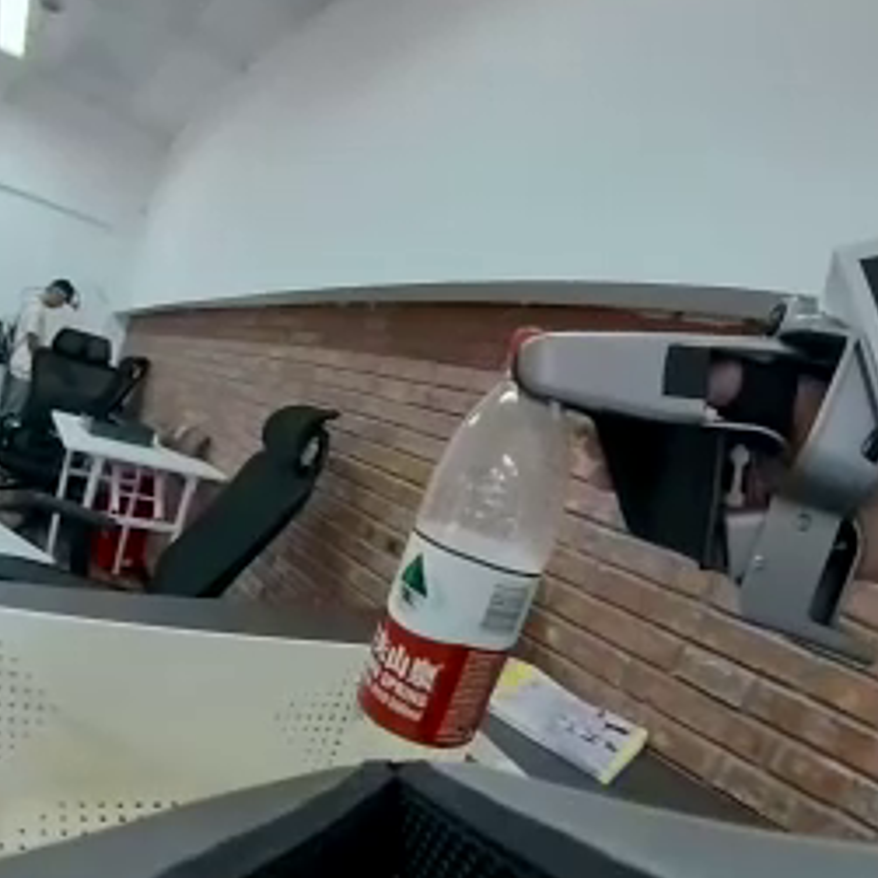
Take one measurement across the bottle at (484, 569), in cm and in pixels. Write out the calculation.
True size ≈ 6.1 cm
Edges: (407, 543), (537, 587)
Size in pixels = √((537 − 407)² + (587 − 543)²) = 137 px
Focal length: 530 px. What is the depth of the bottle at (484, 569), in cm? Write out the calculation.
Depth = focal length × true size ÷ size in pixels = 530 × 6.1 ÷ 137 = 23.6 cm
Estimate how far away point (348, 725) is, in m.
0.440
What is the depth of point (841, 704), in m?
0.549
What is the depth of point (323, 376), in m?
1.615
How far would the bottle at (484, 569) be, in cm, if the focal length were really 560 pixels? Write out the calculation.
Depth = focal length × true size ÷ size in pixels = 560 × 6.1 ÷ 137 = 24.9 cm
